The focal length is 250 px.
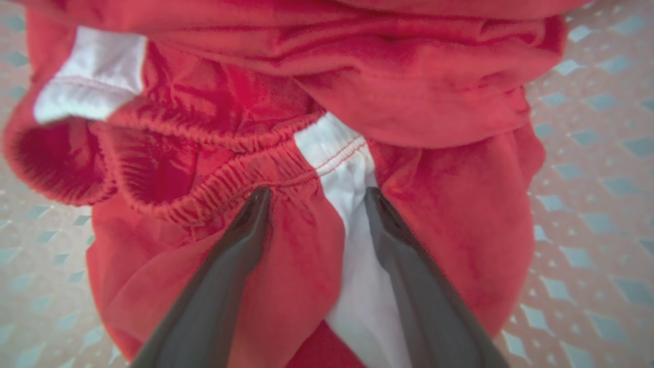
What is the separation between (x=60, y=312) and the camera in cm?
9.5

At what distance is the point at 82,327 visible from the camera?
9.7 centimetres

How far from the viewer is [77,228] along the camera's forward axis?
11.6 cm

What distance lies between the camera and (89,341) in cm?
9.5

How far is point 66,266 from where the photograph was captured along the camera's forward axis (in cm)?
10.7

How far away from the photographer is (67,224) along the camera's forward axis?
0.372 ft

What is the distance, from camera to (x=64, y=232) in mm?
111
